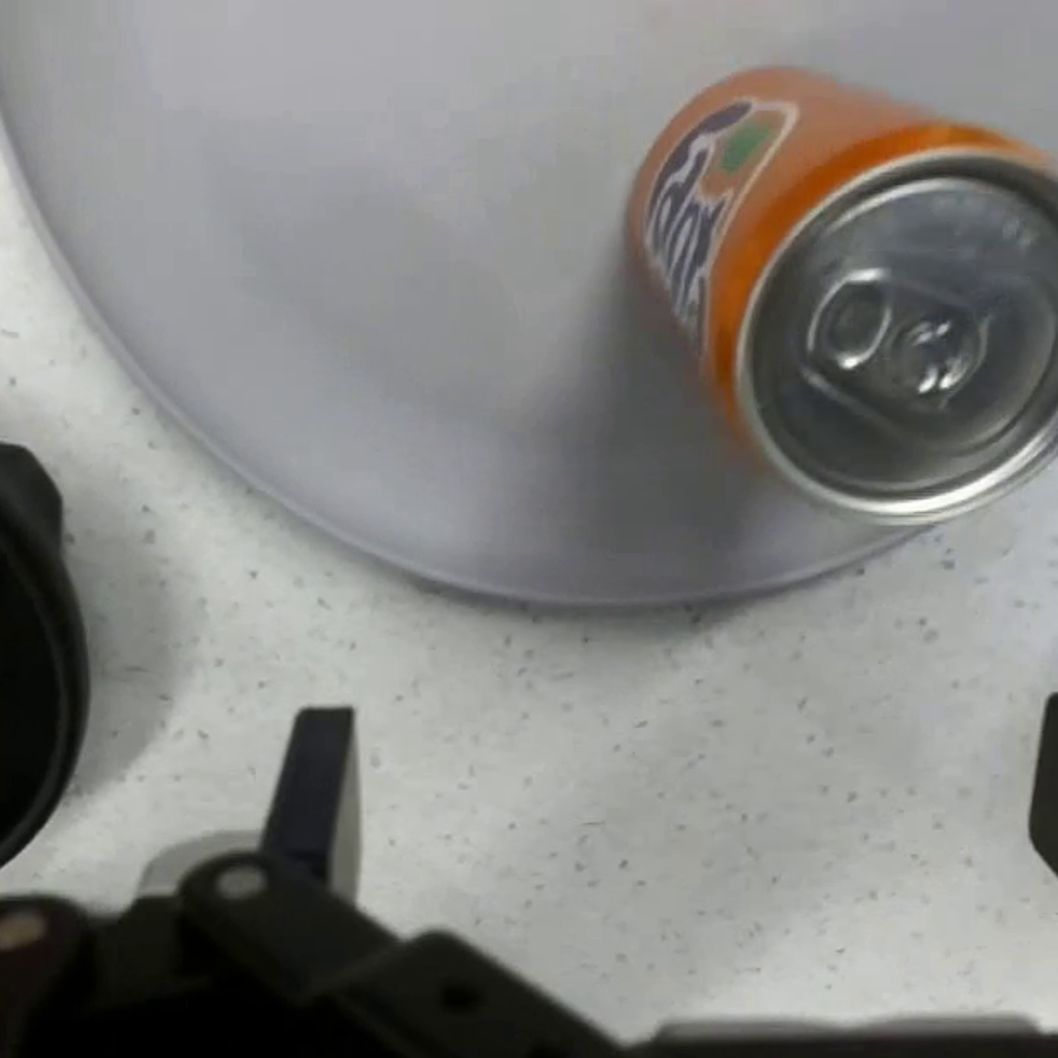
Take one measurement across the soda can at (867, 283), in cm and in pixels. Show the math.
True size ~ 5.4 cm
Edge pixels: (801, 491), (924, 110)
Apparent size = sqrt((924 - 801)**2 + (491 - 110)**2) = 400 px
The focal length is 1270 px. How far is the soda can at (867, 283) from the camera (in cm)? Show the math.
Distance = focal length * true size / apparent size = 1270 * 5.4 / 400 = 17.1 cm
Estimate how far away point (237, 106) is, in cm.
26.1
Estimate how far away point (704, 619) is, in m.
0.315
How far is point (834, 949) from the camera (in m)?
0.358
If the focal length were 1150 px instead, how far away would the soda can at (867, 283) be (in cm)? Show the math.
Distance = focal length * true size / apparent size = 1150 * 5.4 / 400 = 15.5 cm
